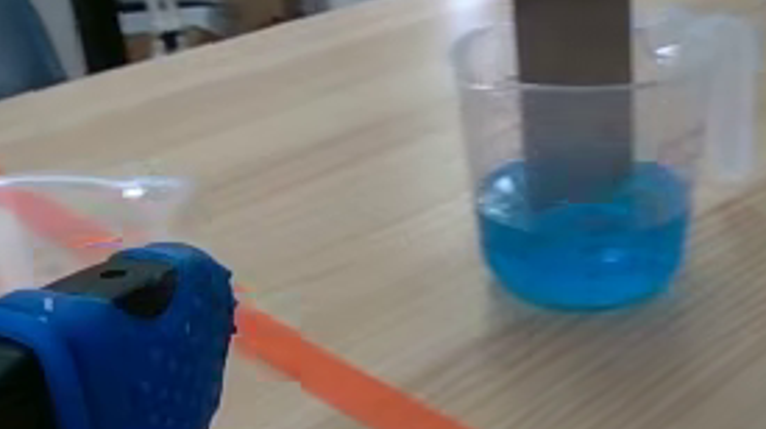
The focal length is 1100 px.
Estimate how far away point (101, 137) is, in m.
0.565
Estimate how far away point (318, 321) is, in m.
0.392
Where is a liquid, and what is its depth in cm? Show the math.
Position in the image: (569, 257)
Edge pixels: (480, 235), (683, 235)
Size in the image = 683 - 480 = 203 px
Physical size ≈ 7.1 cm
Distance = focal length · physical size / size in the image = 1100 · 7.1 / 203 = 38.5 cm
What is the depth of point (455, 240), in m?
0.445
